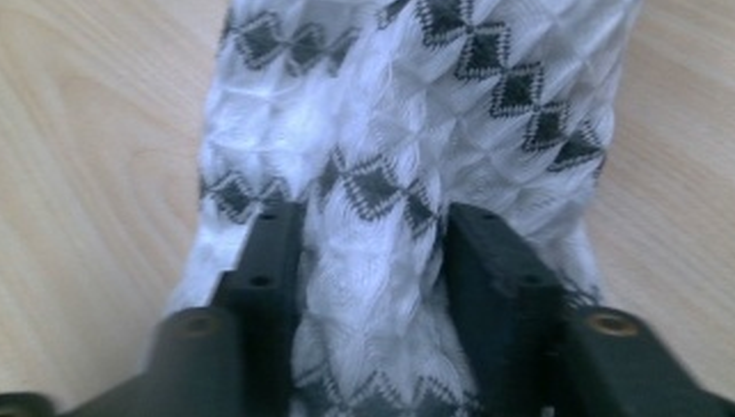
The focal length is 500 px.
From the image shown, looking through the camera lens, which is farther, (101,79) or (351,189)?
(101,79)

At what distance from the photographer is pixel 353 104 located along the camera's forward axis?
93 mm

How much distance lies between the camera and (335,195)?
89 millimetres

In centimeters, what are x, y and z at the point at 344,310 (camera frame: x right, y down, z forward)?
(-0.4, 1.7, 8.1)

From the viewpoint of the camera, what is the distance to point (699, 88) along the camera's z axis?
13.4 cm

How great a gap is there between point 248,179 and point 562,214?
0.213 ft

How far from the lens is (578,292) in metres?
0.104

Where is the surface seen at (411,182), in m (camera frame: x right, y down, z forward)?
(0.007, -0.005, 0.088)

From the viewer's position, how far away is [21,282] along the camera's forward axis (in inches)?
4.68

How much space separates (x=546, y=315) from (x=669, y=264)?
0.062 metres

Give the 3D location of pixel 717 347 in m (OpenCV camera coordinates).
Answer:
(0.073, 0.029, 0.110)

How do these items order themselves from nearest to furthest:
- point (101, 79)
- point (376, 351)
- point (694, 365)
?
point (376, 351)
point (694, 365)
point (101, 79)

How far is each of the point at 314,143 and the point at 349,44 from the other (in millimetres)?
24

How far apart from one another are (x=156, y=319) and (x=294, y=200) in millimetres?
46

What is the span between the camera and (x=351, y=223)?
0.087m

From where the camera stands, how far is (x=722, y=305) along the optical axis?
113mm

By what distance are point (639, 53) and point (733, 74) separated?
0.075 ft

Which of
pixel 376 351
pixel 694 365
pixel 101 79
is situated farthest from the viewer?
pixel 101 79

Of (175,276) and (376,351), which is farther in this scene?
(175,276)

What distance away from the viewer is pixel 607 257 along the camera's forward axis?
11.7 centimetres

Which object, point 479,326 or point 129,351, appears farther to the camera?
point 129,351

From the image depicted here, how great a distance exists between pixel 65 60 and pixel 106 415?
0.128 meters

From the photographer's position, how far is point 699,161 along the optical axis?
0.414 ft
